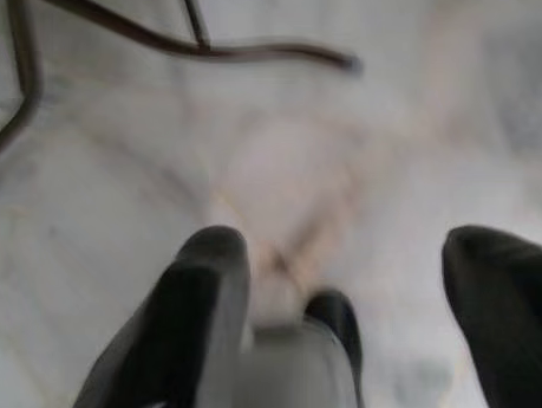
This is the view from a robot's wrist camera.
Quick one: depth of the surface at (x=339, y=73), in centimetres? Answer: The depth is 72.5 centimetres.
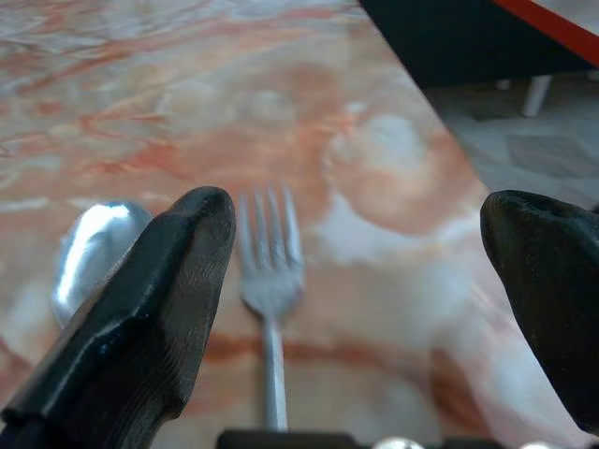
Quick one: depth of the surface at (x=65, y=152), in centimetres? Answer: The depth is 22.9 centimetres.
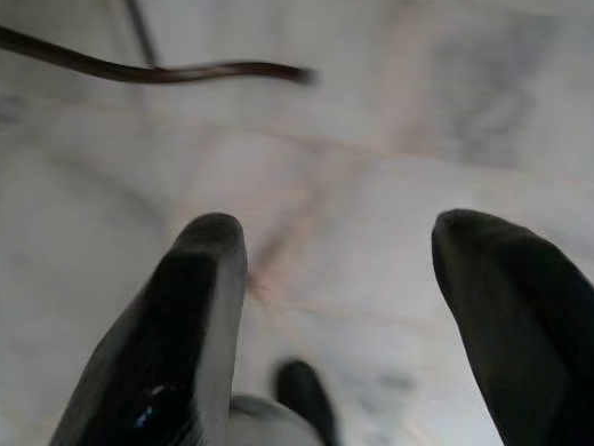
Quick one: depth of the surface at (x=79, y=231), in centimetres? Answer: The depth is 74.9 centimetres.
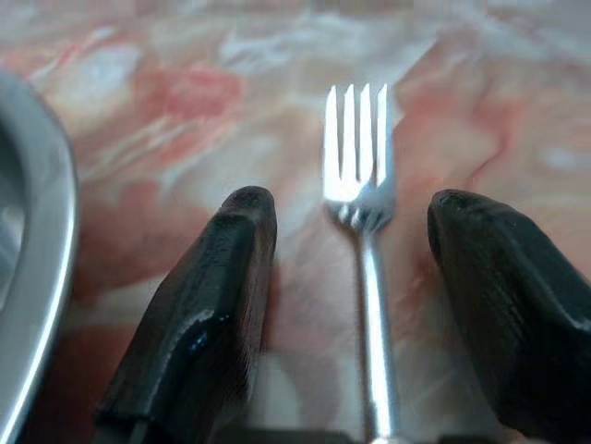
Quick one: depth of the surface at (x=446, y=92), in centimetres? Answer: The depth is 15.4 centimetres.
